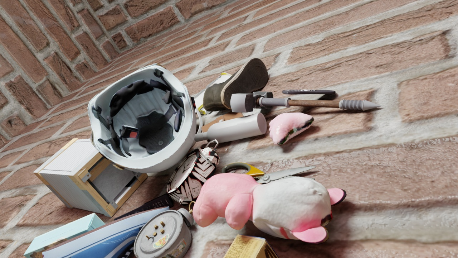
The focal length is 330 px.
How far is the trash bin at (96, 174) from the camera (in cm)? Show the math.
Edge pixels: (58, 150), (121, 206)
Actual size across the line of sight ≈ 22.8 cm
Size in pixels = √((121 - 58)² + (206 - 150)²) = 84 px
Distance from the camera = focal length · actual size / size in pixels = 330 · 22.8 / 84 = 89.6 cm
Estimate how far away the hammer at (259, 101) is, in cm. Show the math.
Edge pixels: (230, 104), (378, 104)
Actual size across the line of sight ≈ 33.5 cm
Size in pixels = 378 - 230 = 148 px
Distance from the camera = focal length · actual size / size in pixels = 330 · 33.5 / 148 = 74.7 cm
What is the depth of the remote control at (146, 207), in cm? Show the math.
Edge pixels: (114, 218), (173, 204)
Actual size across the line of sight ≈ 13.3 cm
Size in pixels = √((173 - 114)² + (218 - 204)²) = 61 px
Distance from the camera = focal length · actual size / size in pixels = 330 · 13.3 / 61 = 72.0 cm
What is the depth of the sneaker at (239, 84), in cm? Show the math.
Edge pixels: (204, 108), (266, 68)
Actual size across the line of sight ≈ 22.5 cm
Size in pixels = √((266 - 204)² + (108 - 68)²) = 74 px
Distance from the camera = focal length · actual size / size in pixels = 330 · 22.5 / 74 = 100.3 cm
